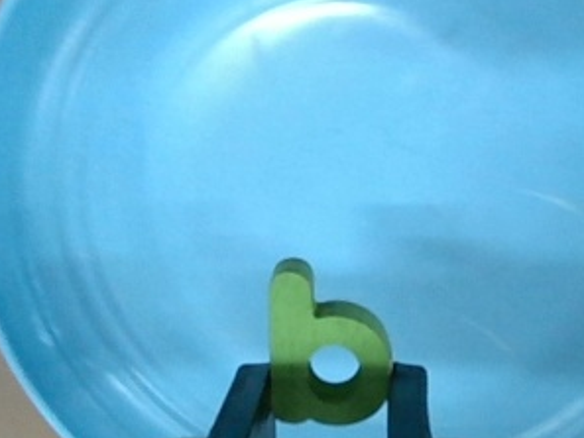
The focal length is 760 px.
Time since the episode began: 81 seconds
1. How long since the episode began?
It has been 81 seconds since the episode began.
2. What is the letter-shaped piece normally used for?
Learning letters or spelling
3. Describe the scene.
Dark gripper fingers hold a green piece shaped like a lowercase b. Behind it is a large, shiny blue round dish, with a bit of brownish surface showing at the lower left.
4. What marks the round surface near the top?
A bright, curved glare
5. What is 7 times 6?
42
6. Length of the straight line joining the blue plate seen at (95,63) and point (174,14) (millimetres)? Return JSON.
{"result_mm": 24}
